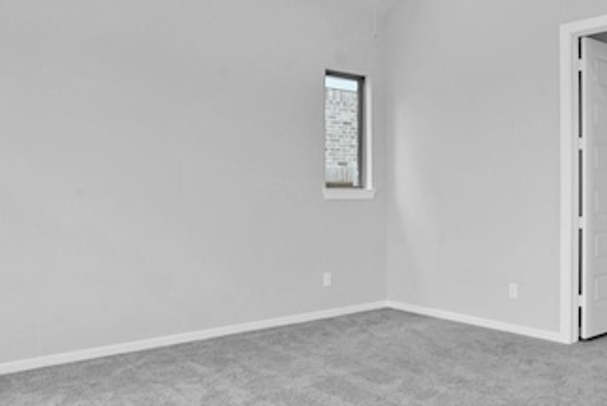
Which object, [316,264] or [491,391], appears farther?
[316,264]

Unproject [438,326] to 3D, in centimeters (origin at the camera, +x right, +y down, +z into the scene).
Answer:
(114, 103, 515)

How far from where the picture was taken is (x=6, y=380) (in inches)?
162

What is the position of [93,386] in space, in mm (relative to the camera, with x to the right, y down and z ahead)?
(-1198, 1067, 3927)

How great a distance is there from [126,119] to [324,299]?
227 centimetres

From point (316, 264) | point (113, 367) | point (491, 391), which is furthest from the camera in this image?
point (316, 264)

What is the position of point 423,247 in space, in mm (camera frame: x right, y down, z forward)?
(1114, 405, 5657)

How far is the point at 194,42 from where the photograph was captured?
16.3ft

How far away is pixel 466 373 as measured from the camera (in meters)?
3.81

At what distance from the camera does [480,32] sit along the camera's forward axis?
5.09 meters

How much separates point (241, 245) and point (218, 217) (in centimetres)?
30

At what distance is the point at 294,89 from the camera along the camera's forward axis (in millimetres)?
5490

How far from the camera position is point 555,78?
4.50 meters

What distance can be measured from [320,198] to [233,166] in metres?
0.89

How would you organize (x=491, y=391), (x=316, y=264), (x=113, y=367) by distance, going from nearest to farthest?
(x=491, y=391), (x=113, y=367), (x=316, y=264)

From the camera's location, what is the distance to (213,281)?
5.09 m

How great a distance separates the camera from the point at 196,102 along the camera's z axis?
16.3ft

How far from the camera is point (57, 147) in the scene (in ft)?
14.5

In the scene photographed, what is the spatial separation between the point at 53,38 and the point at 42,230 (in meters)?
1.25

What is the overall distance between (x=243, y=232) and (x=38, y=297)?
1.52 m

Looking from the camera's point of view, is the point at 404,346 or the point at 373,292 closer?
the point at 404,346

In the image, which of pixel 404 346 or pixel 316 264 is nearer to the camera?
pixel 404 346

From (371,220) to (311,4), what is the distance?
6.72 feet
